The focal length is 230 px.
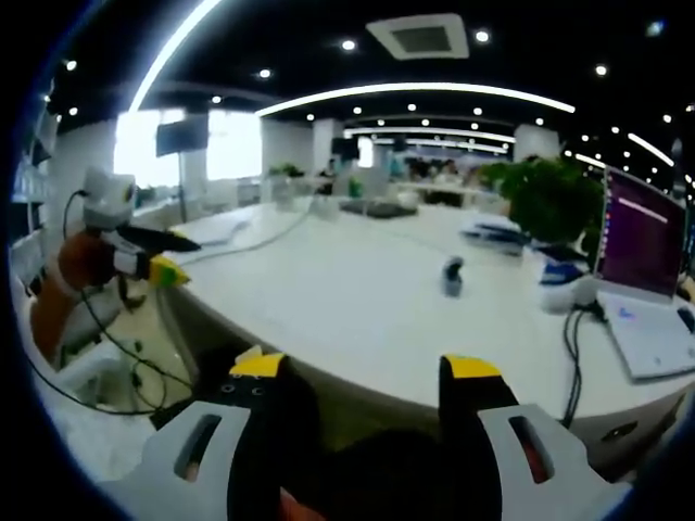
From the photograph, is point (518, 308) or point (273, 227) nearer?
point (518, 308)

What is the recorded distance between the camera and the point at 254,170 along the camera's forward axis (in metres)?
4.731

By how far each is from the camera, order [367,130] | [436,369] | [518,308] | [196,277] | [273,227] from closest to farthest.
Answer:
[436,369], [518,308], [196,277], [273,227], [367,130]

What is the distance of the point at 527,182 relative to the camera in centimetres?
41.7

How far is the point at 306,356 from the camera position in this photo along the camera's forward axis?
0.221 metres

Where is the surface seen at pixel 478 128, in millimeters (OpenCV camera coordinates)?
(3114, -3328, 4957)

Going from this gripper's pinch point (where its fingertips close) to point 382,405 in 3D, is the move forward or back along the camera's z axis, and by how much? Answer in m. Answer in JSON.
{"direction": "forward", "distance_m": 0.053}

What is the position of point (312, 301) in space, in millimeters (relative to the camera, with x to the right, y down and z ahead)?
(-72, 71, 327)

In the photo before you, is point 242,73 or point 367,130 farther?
point 367,130

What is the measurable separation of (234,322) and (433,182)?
4.392 meters

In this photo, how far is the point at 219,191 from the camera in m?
3.963

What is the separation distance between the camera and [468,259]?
1.602 ft

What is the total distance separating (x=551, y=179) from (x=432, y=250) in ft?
1.119

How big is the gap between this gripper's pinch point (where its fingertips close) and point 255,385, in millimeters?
78

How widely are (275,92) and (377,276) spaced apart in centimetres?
537.3

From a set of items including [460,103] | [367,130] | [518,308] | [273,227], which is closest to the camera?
[518,308]

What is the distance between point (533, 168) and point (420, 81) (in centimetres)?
407.8

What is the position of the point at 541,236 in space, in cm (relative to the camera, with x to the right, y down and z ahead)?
(40.3, -3.8, 40.4)

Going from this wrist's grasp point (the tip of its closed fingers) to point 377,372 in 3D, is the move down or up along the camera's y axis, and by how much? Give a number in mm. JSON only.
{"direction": "down", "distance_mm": 62}

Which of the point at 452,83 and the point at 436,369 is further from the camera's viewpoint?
the point at 452,83

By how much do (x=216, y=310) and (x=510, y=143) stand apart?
22.250ft

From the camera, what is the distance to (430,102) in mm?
4656

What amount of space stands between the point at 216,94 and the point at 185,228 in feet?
13.431

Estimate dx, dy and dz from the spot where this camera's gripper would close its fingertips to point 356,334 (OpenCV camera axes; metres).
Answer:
(-0.017, 0.041, 0.132)

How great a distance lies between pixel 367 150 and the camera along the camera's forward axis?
5415mm

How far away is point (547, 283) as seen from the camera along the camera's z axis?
35.7cm

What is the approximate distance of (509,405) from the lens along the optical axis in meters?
0.055
